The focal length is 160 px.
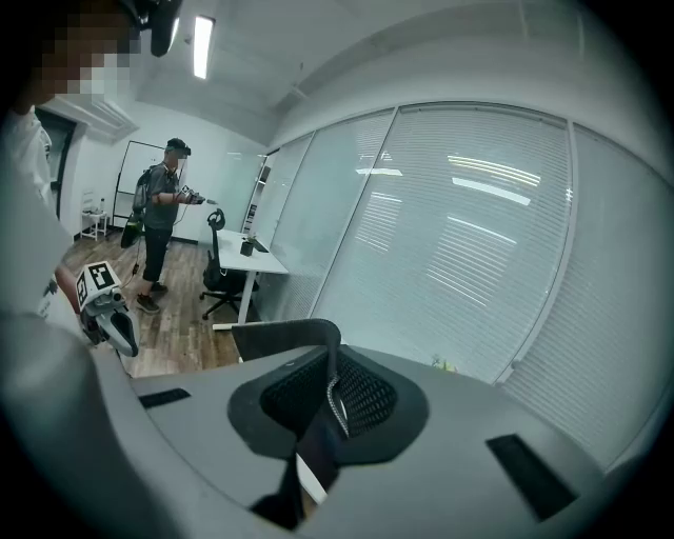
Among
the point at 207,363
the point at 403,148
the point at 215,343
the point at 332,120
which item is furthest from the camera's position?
the point at 332,120

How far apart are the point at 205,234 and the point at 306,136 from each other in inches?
117.39

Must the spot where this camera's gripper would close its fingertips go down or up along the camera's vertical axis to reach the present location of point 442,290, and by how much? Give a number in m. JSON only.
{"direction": "down", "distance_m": 0.048}

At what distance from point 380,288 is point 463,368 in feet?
1.857

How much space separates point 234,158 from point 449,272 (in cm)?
425.1

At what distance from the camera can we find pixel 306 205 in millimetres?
1490

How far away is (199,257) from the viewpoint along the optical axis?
8.445 ft

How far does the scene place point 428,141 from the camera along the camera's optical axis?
2.418 ft

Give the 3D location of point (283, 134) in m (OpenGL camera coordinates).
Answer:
(-1.074, 2.722, -2.599)

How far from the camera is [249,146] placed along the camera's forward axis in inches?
111.98

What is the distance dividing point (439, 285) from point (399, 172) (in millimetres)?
707

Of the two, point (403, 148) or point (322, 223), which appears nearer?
point (403, 148)

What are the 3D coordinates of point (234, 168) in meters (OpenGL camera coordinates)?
(-2.275, 2.203, -2.859)

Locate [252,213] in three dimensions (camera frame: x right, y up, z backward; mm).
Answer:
(-2034, 1320, -3479)

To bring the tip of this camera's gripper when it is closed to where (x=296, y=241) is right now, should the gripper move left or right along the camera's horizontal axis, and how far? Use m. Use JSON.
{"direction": "left", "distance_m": 0.386}

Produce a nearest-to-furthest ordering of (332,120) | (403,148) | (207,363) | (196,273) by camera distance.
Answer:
1. (403,148)
2. (207,363)
3. (332,120)
4. (196,273)

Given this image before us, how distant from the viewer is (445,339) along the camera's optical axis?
0.596 meters

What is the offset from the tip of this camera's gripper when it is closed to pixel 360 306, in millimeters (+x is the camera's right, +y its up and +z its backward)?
(151, -181, -826)

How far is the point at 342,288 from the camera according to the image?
1.046 meters

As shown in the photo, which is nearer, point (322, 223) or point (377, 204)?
point (377, 204)

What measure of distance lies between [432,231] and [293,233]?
1281 millimetres

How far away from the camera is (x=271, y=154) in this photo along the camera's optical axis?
311.4 centimetres

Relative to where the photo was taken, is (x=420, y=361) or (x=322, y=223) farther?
(x=322, y=223)

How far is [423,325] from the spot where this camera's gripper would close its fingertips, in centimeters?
74.0

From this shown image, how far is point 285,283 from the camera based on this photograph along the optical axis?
1549 millimetres

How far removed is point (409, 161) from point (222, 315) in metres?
2.326

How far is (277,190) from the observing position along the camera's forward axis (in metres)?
2.127
